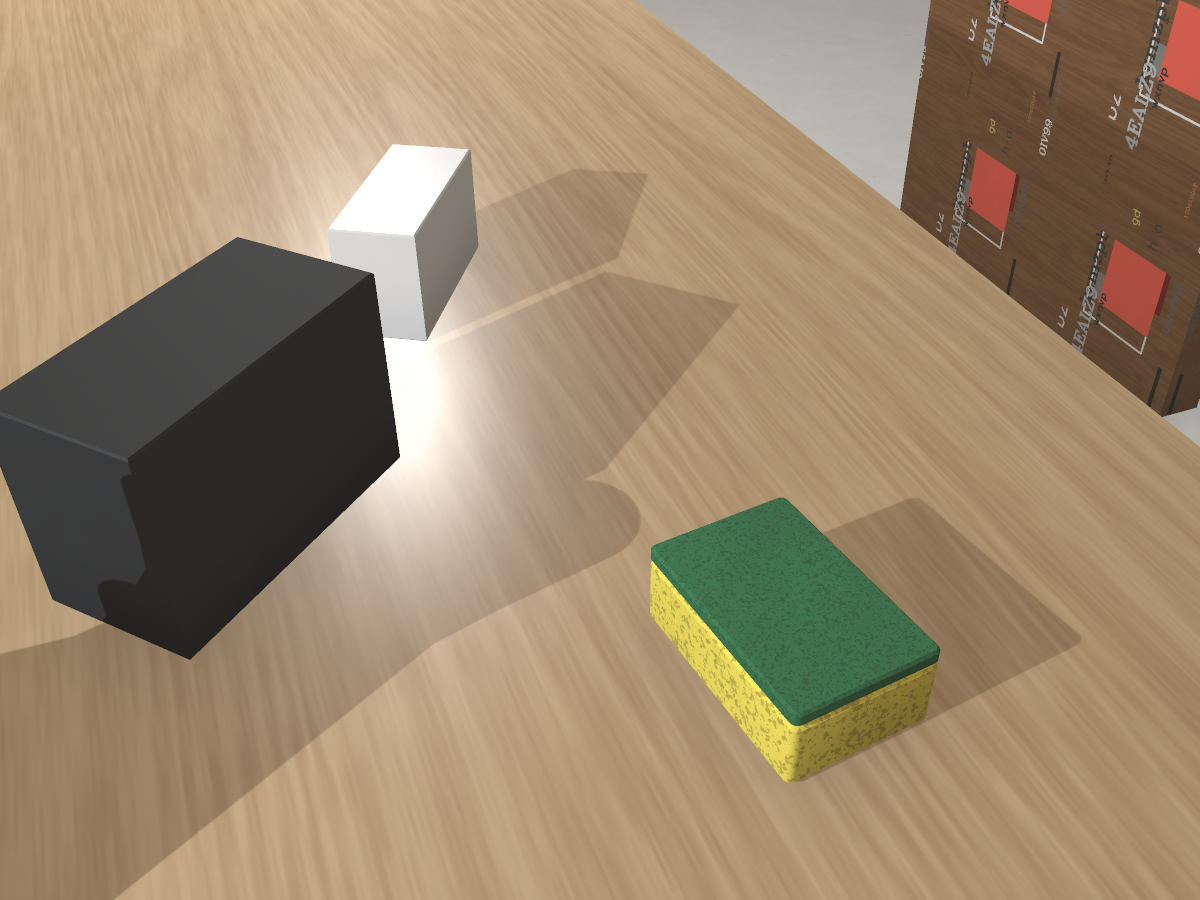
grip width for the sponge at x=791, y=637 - 6 cm
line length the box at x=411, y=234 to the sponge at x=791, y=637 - 28 cm
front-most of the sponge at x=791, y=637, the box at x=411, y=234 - the sponge
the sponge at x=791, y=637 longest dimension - 9 cm
